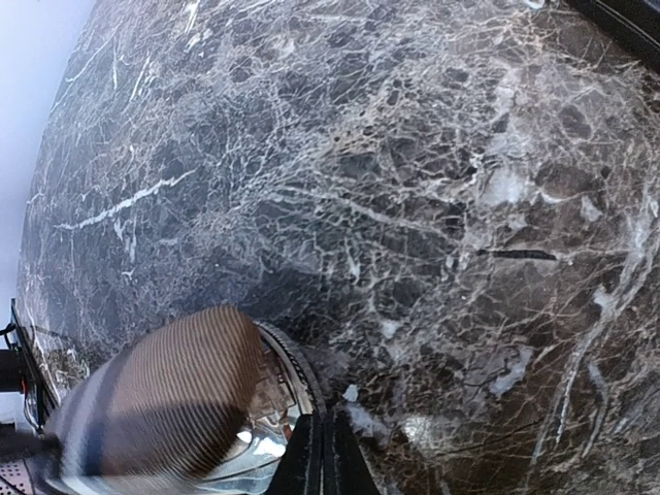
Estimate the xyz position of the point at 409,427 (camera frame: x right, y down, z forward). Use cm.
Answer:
(2.6, 5.2, 9.2)

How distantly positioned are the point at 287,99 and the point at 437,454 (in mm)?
138

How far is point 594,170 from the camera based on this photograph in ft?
0.24

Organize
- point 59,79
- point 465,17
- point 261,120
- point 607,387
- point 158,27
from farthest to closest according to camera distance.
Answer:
point 59,79, point 158,27, point 261,120, point 465,17, point 607,387

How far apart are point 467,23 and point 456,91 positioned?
0.03 meters

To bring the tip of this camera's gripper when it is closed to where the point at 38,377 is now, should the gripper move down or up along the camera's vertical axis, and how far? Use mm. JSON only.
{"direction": "down", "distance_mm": 108}

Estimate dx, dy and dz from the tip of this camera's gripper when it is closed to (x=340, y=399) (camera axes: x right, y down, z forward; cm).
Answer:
(0.6, -0.4, 1.2)

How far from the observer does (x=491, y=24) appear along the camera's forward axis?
90 millimetres

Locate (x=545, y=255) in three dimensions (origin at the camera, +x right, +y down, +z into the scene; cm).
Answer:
(5.8, 0.2, 7.9)

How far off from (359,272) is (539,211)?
2.21 inches

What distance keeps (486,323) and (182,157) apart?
160 millimetres

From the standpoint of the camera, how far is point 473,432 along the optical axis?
82mm

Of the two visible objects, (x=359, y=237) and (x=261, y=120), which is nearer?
(x=359, y=237)

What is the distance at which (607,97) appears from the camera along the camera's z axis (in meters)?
0.07

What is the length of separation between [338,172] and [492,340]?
0.234 ft

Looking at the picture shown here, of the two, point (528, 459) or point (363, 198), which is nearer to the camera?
point (528, 459)

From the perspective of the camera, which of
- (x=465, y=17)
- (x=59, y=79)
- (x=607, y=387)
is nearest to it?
(x=607, y=387)

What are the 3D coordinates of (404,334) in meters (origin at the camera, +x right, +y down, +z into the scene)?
(0.024, 0.025, 0.098)

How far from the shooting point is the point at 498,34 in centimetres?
8.9

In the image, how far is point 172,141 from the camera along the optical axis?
18.0 centimetres

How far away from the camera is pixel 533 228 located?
8.1 cm

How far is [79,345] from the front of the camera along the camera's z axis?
0.24 meters

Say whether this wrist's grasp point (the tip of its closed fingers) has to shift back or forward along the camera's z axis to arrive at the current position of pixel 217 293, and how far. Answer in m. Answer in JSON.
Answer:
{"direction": "forward", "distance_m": 0.049}

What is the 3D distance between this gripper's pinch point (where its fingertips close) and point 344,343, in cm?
2.7

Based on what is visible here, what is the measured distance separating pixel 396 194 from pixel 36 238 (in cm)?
49.0

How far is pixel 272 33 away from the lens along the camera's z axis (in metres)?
0.15
